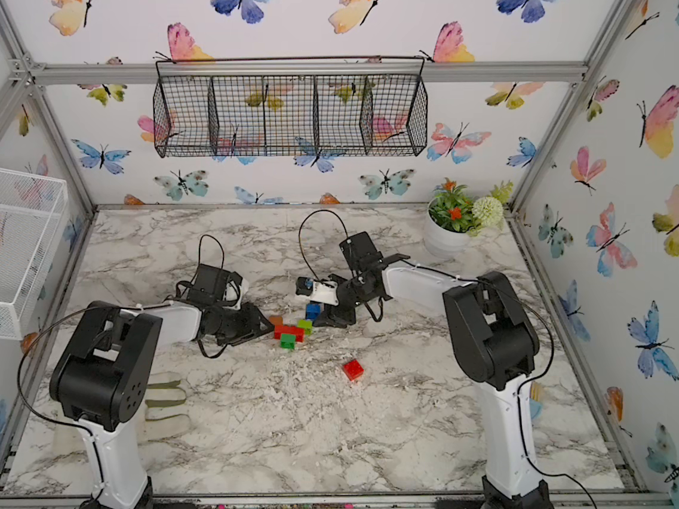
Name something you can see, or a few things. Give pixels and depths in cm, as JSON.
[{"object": "potted artificial plant", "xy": [455, 218], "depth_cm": 100.8}, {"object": "green strap loop", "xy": [160, 402], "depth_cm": 89.0}, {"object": "black wire basket", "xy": [222, 107], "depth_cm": 100.2}]
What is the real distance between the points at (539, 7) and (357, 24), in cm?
35.2
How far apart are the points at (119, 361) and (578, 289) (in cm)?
101.3
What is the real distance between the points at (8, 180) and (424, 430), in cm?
88.4
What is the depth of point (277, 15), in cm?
88.9
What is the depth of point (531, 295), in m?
1.06
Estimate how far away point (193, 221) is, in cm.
120.9
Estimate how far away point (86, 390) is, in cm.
50.7
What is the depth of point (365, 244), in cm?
87.1
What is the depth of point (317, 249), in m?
1.15
